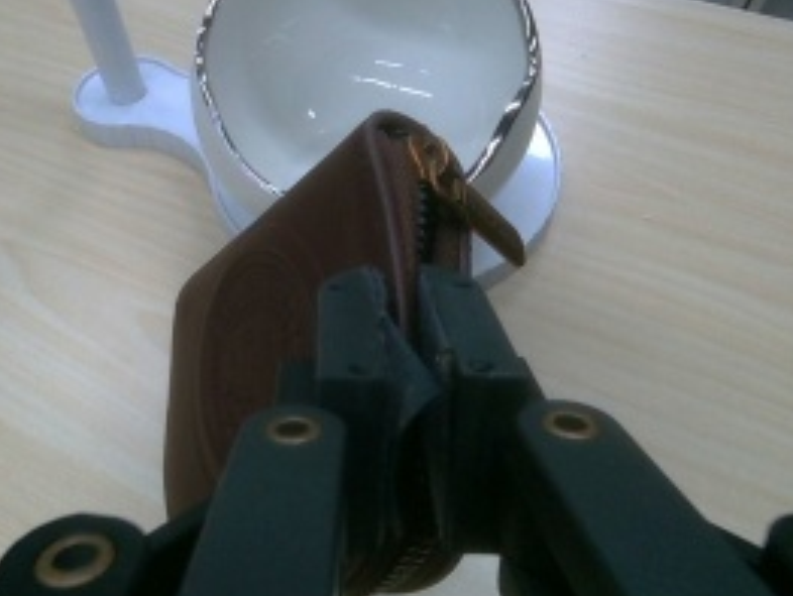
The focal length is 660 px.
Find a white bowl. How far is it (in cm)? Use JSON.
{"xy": [364, 19], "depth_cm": 26.8}
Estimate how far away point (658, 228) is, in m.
0.301
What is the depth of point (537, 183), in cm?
30.3
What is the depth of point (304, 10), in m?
0.267
